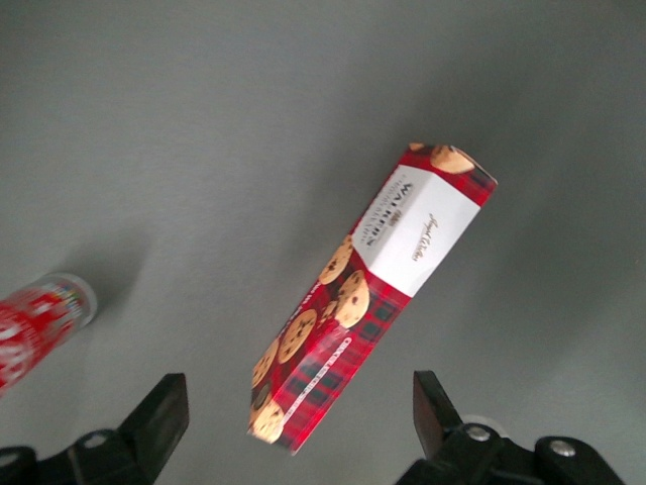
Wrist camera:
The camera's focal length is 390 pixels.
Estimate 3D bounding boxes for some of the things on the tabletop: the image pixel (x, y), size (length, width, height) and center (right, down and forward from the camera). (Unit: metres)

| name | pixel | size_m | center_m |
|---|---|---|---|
| red cookie box | [426, 203] | [0.225, 0.045, 0.088] | [0.022, 0.034, 0.288] |

